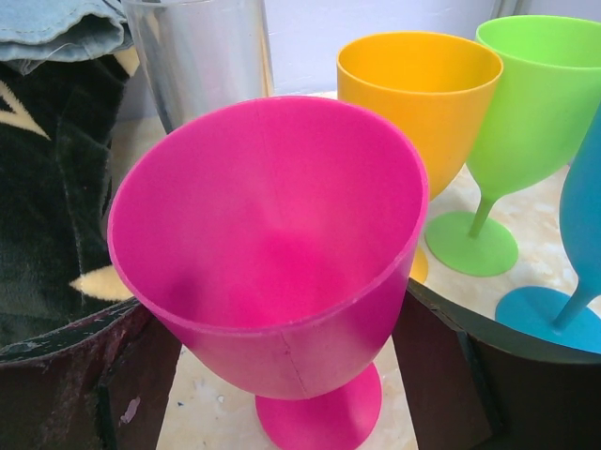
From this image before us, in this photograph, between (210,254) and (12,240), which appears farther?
(12,240)

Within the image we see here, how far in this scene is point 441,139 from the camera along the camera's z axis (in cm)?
17.8

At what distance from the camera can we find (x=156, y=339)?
109mm

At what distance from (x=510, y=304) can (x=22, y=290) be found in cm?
33.1

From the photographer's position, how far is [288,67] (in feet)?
1.658

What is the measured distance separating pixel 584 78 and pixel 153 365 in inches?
8.65

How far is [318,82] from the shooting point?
0.526m

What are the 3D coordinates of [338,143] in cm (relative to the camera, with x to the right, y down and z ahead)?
(1.2, -2.7, 11.6)

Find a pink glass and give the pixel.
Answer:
(272, 253)

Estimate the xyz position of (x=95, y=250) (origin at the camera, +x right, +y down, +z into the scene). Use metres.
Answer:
(-0.143, 0.016, 0.255)

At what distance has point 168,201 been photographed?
11.3 centimetres

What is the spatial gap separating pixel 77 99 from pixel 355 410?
12.82 inches

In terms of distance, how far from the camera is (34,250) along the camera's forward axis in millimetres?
226

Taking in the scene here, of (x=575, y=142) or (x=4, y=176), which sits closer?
(x=575, y=142)

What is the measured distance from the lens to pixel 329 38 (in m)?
0.490

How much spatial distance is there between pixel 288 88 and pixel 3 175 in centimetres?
37.9

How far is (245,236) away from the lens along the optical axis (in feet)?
0.465

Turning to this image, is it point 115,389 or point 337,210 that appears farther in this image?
point 337,210
